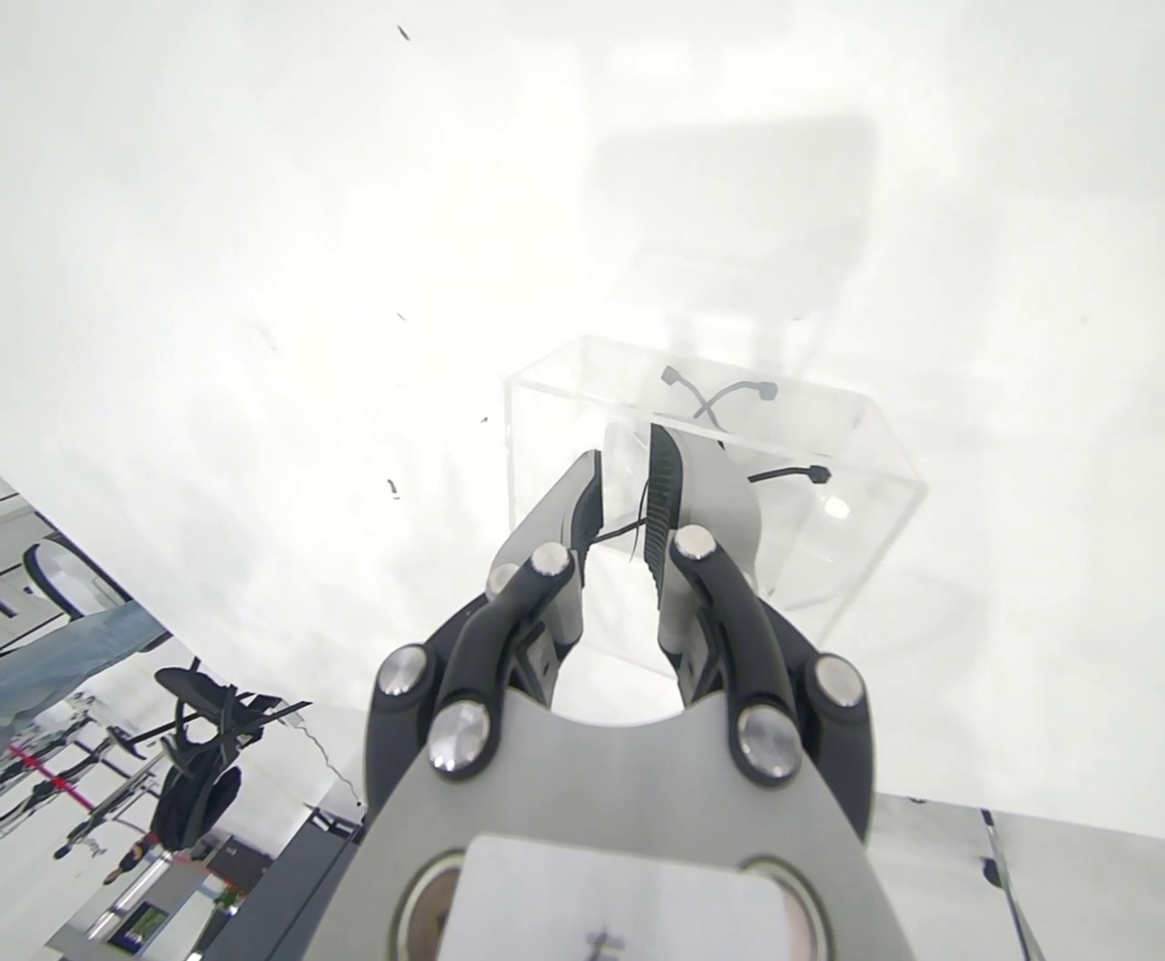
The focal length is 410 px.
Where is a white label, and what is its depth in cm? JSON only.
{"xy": [528, 899], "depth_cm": 4.3}
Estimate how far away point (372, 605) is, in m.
0.267
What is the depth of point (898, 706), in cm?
16.3
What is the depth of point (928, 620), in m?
0.140
